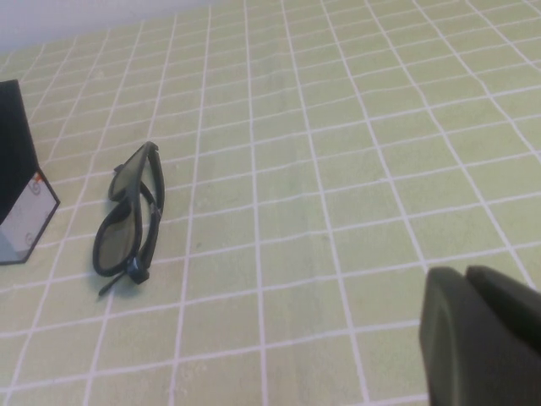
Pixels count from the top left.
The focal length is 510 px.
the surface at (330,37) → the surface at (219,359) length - 15.8 in
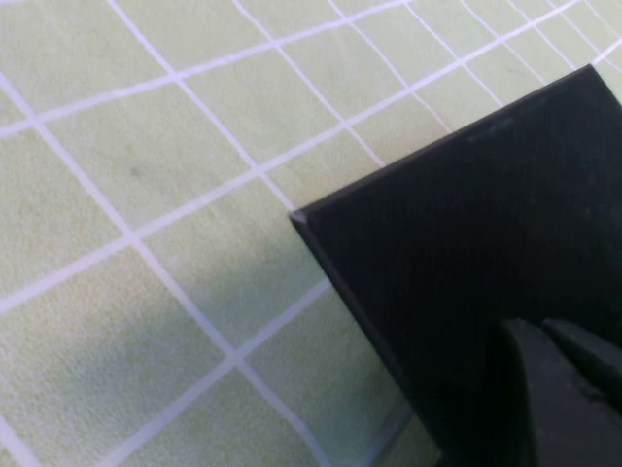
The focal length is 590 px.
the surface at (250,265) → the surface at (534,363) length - 3.2 in
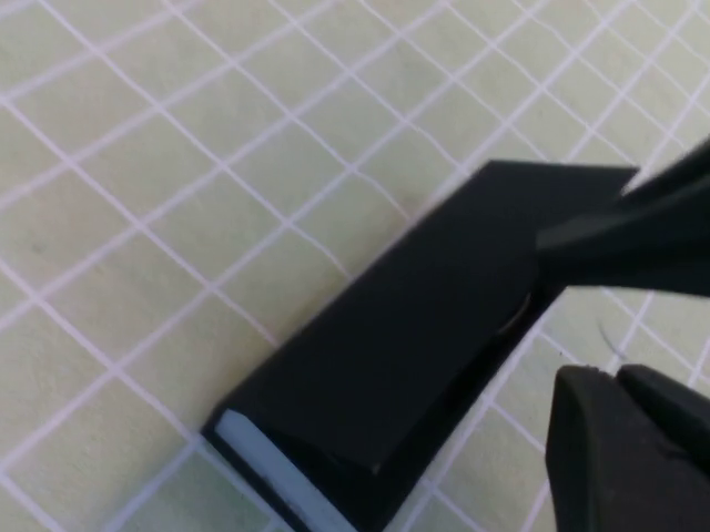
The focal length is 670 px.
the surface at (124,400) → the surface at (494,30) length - 11.8 in
